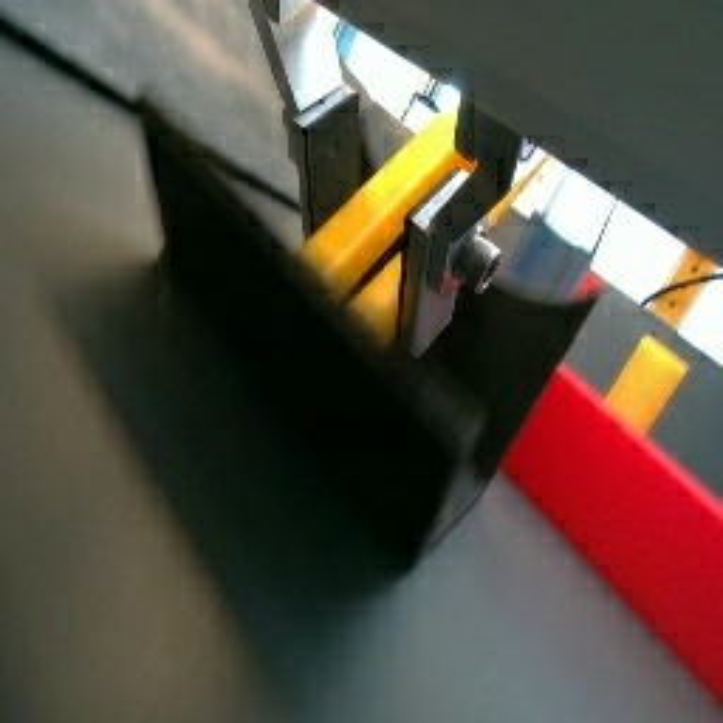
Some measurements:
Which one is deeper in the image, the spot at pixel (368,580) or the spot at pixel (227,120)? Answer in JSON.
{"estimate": "spot at pixel (227,120)"}

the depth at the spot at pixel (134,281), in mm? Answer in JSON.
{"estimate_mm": 131}

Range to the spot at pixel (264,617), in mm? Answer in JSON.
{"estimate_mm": 74}

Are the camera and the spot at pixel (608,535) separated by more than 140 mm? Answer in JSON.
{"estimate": true}

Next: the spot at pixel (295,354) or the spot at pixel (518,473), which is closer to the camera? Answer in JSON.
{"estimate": "spot at pixel (295,354)"}

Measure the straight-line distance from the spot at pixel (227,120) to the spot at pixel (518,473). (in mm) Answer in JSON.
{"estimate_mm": 310}

